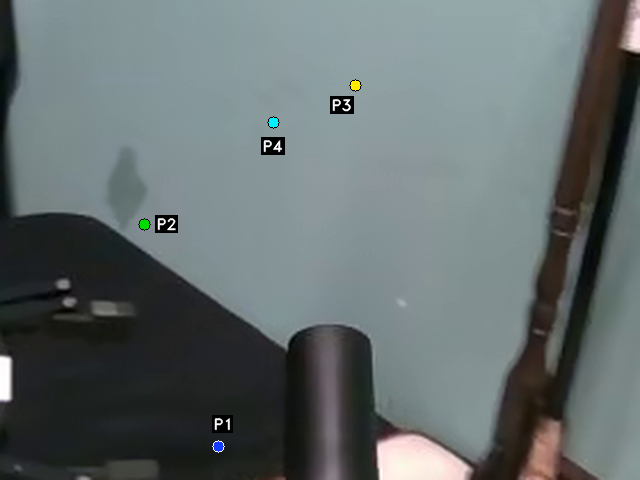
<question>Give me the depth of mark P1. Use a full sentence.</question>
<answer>Mark P1 appears at a camera distance of 52.8cm.</answer>
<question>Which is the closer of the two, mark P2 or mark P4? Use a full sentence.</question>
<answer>The nearer to the camera, of mark P2 and mark P4, is mark P4.</answer>
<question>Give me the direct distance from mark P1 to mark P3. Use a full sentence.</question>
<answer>A straight line from mark P1 to mark P3 would be 23.6cm long.</answer>
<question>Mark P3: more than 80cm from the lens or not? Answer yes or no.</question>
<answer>no</answer>
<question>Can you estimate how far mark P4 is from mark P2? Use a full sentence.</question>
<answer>distance from mark P2 to mark P4 is roughly 21.3cm</answer>
